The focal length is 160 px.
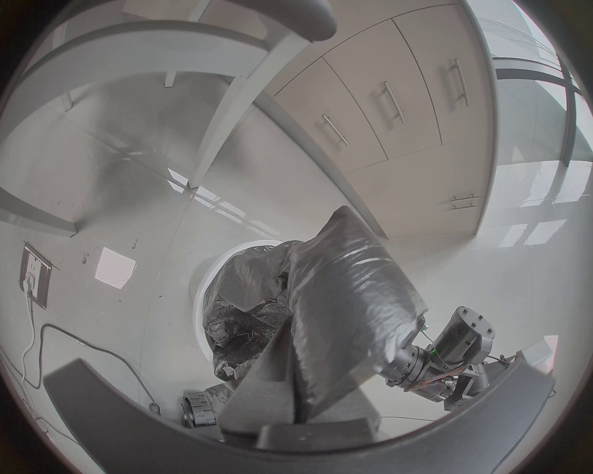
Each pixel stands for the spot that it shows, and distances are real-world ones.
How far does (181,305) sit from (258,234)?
30.5cm

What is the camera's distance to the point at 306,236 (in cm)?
67.1

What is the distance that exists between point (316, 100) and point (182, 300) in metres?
0.709

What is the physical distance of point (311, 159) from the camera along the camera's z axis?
74.2 cm

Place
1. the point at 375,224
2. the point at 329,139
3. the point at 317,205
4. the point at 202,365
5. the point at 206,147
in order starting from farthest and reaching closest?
the point at 375,224 > the point at 317,205 > the point at 329,139 > the point at 202,365 > the point at 206,147

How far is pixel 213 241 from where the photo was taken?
40.6cm

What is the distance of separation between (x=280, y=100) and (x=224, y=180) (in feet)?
1.131

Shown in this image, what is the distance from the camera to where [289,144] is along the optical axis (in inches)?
25.38

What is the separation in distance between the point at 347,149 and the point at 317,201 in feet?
0.875

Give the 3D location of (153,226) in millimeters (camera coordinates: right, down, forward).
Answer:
(-341, -25, 301)

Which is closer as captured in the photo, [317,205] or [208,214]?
[208,214]

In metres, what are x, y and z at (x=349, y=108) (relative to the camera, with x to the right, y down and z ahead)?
(0.171, -0.421, 0.419)

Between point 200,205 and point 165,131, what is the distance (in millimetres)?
245

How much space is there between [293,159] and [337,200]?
357mm

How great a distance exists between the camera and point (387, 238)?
1.196 metres

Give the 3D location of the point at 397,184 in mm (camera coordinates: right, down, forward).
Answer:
(474, -249, 654)

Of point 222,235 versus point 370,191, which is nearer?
point 222,235

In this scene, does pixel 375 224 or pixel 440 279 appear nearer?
pixel 440 279

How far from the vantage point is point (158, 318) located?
28.2cm

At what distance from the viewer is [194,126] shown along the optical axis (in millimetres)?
368

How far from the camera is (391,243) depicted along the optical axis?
1166 mm

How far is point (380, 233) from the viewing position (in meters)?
1.235

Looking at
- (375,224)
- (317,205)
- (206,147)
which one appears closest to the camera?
(206,147)
